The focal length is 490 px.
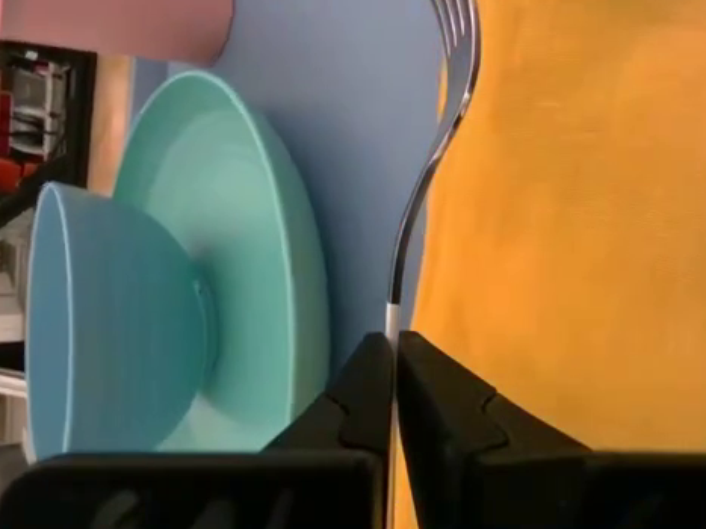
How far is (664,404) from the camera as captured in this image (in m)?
0.105

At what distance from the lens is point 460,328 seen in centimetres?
14.5

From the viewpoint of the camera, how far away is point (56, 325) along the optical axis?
25.6cm

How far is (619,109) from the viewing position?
0.369 ft

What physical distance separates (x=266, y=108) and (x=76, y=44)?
95 millimetres

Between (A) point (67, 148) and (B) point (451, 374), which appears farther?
(A) point (67, 148)

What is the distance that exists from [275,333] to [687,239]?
0.503 feet

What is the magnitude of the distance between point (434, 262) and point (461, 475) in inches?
3.78

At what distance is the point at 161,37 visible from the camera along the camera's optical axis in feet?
0.792

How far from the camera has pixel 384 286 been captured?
17.0 cm

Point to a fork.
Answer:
[430, 159]

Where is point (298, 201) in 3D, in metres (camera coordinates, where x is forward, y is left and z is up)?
(0.177, 0.020, 0.023)

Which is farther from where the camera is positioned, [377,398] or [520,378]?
[520,378]

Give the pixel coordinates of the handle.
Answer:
(393, 319)

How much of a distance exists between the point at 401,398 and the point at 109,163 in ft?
1.473

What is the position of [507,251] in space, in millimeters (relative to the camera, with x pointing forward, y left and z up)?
(134, -42, 3)

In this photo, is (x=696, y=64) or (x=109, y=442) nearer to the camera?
(x=696, y=64)

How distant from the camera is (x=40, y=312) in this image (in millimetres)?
255

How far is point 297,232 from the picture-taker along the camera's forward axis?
0.558 ft
